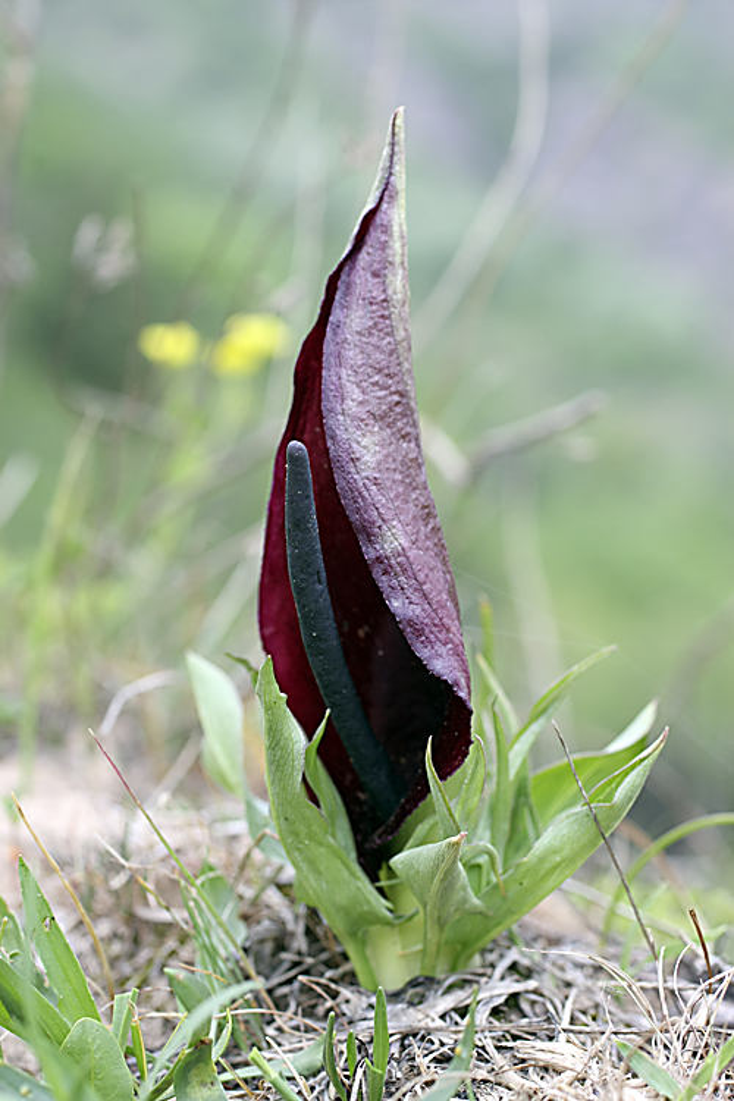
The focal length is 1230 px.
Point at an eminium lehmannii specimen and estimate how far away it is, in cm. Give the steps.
Position in the image: (395, 664)
Edge pixels: (395, 118), (448, 969)
Apparent size = √((448 − 395)² + (969 − 118)²) = 853 px
True size ≈ 18.9 cm
Depth = focal length × true size ÷ apparent size = 1230 × 18.9 ÷ 853 = 27.3 cm
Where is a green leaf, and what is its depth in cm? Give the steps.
Position in the image: (316, 836)
Edge pixels: (263, 665), (375, 985)
Apparent size = √((375 − 263)² + (985 − 665)²) = 339 px
True size ≈ 7.4 cm
Depth = focal length × true size ÷ apparent size = 1230 × 7.4 ÷ 339 = 26.8 cm
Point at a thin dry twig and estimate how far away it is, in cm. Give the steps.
Position in the image: (609, 849)
Edge pixels: (554, 722), (656, 957)
Apparent size = √((656 − 554)² + (957 − 722)²) = 256 px
True size ≈ 5.4 cm
Depth = focal length × true size ÷ apparent size = 1230 × 5.4 ÷ 256 = 25.9 cm
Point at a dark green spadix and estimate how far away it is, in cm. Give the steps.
Position in the image: (329, 637)
Edge pixels: (288, 447), (382, 819)
Apparent size = √((382 − 288)² + (819 − 447)²) = 384 px
True size ≈ 8.3 cm
Depth = focal length × true size ÷ apparent size = 1230 × 8.3 ÷ 384 = 26.6 cm
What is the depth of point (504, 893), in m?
0.274
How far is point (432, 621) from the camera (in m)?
0.261
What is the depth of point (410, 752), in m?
0.291
